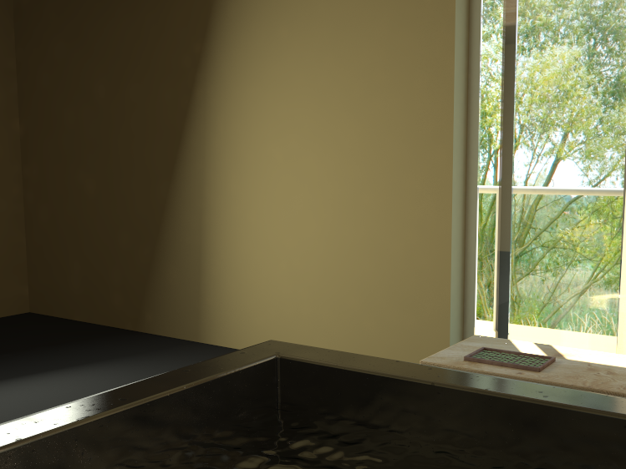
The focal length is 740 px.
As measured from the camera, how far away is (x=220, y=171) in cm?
457

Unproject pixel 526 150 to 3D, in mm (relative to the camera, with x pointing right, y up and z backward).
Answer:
(1046, 413, -3601)

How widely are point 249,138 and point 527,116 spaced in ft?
5.39

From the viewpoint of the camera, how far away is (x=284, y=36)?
165 inches

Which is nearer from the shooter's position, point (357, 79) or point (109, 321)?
point (357, 79)

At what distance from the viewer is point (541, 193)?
3573mm

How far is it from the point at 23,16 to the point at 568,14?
156 inches

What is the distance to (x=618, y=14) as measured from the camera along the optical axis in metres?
3.30

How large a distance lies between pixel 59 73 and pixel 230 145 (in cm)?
168

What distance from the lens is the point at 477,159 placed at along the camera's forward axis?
3.74 meters

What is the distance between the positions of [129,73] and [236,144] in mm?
1026

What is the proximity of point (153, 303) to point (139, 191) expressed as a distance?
0.75 meters

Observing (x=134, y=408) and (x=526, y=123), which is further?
(x=526, y=123)

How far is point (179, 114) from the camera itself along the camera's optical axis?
4.73m

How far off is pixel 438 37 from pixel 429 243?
1.02 m

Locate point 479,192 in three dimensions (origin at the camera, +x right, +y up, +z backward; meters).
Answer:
(0.85, 0.22, -3.76)

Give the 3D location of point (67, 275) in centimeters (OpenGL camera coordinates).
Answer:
(-180, -31, -554)

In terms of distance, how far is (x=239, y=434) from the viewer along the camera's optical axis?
4.52 feet

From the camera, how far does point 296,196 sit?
13.9ft

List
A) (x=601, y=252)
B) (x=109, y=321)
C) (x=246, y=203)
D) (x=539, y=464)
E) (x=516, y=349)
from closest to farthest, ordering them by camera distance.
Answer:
(x=539, y=464) < (x=516, y=349) < (x=601, y=252) < (x=246, y=203) < (x=109, y=321)

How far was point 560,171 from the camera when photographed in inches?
138

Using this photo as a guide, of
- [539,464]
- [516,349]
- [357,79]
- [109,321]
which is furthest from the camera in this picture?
[109,321]

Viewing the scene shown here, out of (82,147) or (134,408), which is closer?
(134,408)
